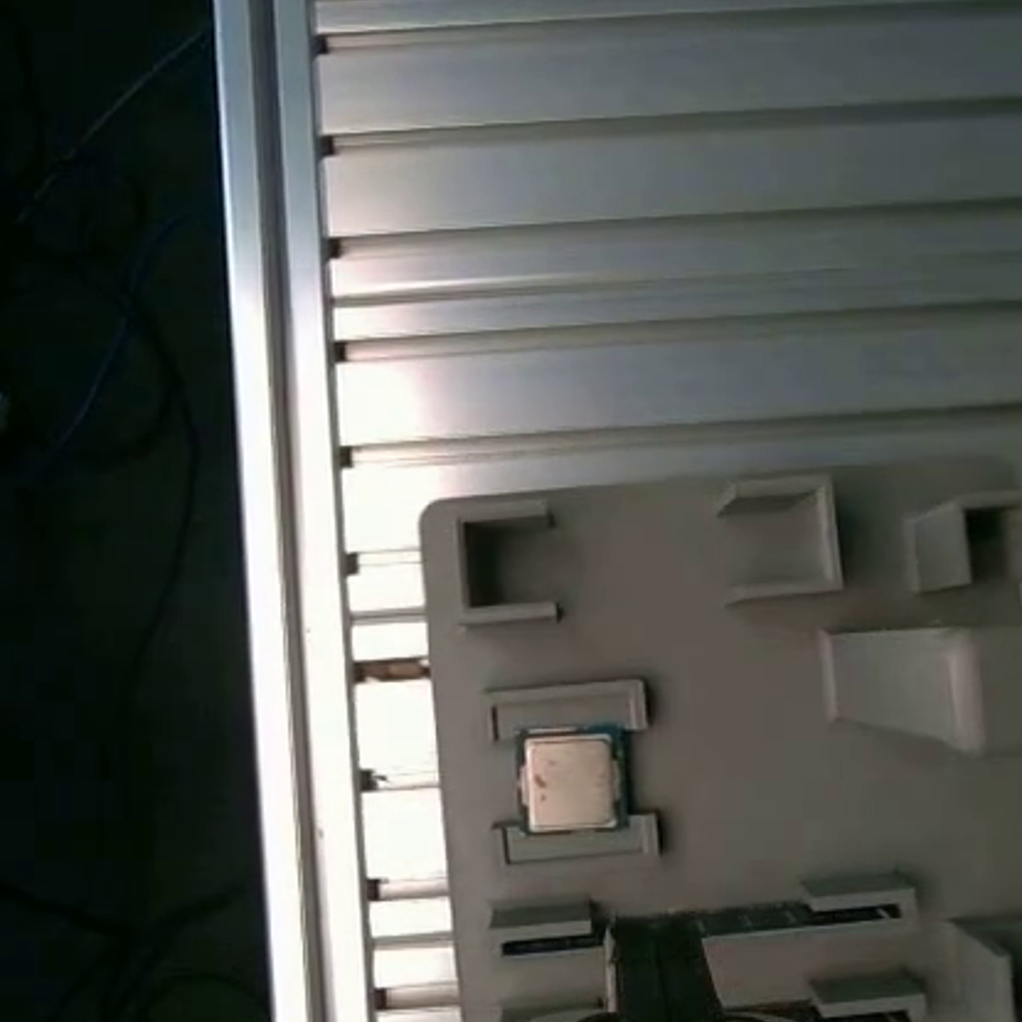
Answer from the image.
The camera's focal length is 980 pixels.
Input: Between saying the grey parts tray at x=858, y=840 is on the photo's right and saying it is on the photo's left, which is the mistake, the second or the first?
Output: The second
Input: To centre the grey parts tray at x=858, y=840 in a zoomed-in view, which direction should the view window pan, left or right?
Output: Right
